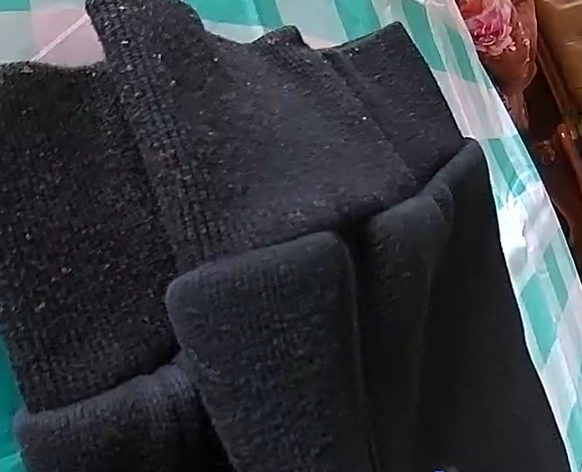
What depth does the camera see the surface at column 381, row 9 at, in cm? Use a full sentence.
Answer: The distance from the camera to the surface at column 381, row 9 is 28.0 cm.
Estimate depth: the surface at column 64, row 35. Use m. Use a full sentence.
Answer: The range from the camera to the surface at column 64, row 35 is 0.108 m.
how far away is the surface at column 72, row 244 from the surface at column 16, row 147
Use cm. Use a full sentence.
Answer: Measured point to point, the surface at column 16, row 147 and the surface at column 72, row 244 are 2.1 cm apart.
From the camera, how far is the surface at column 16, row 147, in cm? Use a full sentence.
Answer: The distance between the lens and the surface at column 16, row 147 is 8.7 cm.
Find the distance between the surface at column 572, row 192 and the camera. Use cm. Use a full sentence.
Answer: The distance from the camera to the surface at column 572, row 192 is 94.9 cm.
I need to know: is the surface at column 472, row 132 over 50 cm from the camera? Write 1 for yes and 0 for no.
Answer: 0
